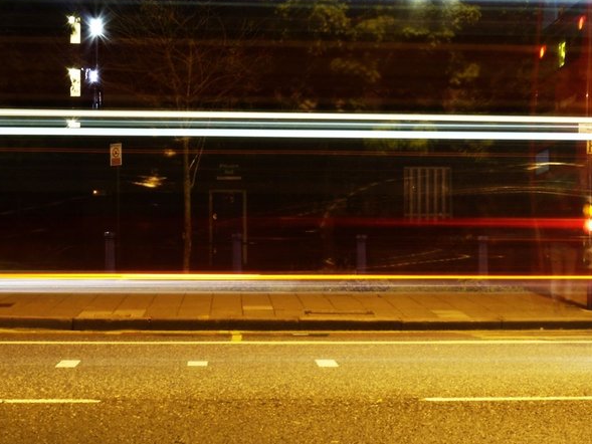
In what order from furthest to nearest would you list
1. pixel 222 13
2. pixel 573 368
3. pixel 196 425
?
pixel 222 13
pixel 573 368
pixel 196 425

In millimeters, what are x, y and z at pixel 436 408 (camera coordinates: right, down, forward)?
(1132, 1500, 7076)

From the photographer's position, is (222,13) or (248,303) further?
(222,13)

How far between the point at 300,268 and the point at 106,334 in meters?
6.13

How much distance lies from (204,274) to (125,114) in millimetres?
3071

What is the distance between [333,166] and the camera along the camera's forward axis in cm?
1490

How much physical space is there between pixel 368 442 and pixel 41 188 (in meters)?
10.8

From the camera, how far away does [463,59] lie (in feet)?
52.7

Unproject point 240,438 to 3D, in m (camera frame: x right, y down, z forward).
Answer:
(-0.38, 1.50, 6.15)

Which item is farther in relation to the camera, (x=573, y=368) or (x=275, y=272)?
(x=275, y=272)

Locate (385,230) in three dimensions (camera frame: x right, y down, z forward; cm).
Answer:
(166, 16, 1624)

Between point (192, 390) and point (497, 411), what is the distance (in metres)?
2.63

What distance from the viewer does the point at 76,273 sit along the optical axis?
15.2m

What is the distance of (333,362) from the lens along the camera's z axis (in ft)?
30.6

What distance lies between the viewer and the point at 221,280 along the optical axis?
48.5ft

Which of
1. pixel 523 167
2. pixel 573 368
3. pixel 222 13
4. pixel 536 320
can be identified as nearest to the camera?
pixel 573 368

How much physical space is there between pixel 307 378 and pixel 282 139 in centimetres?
682

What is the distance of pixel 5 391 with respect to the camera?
7.69m

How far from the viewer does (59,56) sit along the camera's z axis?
17.6 m

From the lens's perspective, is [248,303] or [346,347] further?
[248,303]

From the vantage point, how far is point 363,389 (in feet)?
25.7

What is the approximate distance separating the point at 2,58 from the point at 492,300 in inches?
414

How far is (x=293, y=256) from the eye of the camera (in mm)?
17034
